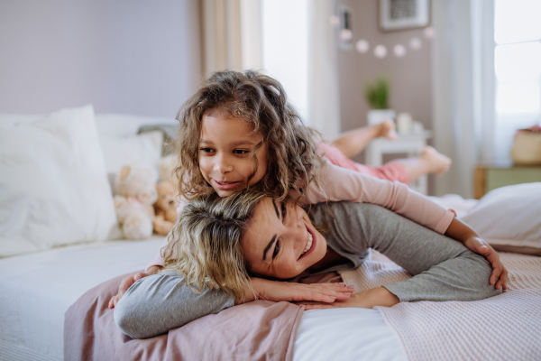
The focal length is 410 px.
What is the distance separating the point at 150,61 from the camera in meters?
2.57

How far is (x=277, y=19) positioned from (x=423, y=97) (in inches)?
59.1

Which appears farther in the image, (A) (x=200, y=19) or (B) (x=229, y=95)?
(A) (x=200, y=19)

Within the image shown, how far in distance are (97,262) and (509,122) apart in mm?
3147

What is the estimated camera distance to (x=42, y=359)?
3.24ft

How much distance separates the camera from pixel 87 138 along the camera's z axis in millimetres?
1509

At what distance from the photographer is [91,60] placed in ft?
7.14

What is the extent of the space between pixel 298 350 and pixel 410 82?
3558 millimetres

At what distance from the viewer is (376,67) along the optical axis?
3932 mm

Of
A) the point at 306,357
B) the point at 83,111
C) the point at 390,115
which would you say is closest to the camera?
the point at 306,357

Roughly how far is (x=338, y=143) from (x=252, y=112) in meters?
1.06

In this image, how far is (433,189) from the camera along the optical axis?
367 centimetres

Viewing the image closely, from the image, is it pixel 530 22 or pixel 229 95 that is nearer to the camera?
pixel 229 95

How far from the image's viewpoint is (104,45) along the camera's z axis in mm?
2252

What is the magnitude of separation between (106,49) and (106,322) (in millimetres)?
1821

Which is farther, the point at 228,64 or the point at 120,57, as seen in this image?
the point at 228,64

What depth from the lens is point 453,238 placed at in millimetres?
1050

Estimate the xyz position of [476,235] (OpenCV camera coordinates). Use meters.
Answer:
(0.51, 0.14, 1.04)

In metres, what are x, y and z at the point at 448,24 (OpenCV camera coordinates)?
(1.46, -1.28, 3.41)

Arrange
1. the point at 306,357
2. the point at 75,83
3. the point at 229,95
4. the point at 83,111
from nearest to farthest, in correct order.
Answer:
the point at 306,357
the point at 229,95
the point at 83,111
the point at 75,83

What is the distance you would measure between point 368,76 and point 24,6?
2.96m

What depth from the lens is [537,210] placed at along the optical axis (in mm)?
1164

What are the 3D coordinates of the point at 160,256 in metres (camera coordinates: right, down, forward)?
(-0.27, 0.19, 1.02)
